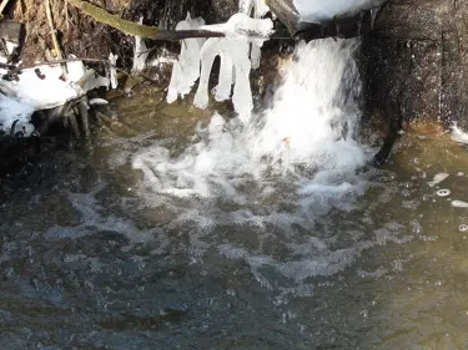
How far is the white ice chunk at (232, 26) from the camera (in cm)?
470.7
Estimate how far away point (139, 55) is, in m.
5.301
